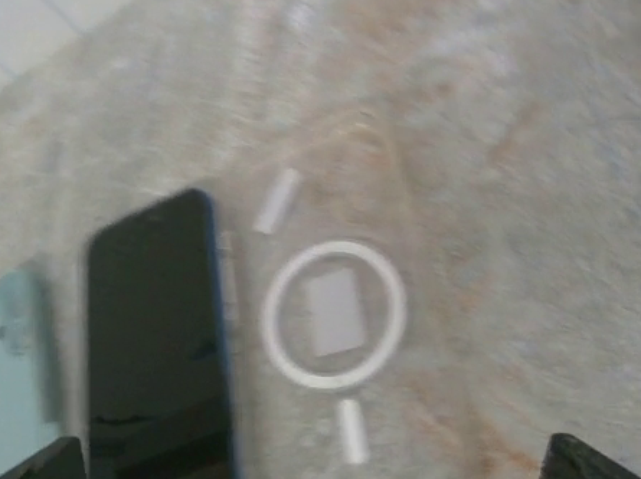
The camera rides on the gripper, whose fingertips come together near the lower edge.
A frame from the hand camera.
| range to the blue-edged phone at (162, 383) from gripper tips | 13.6 centimetres |
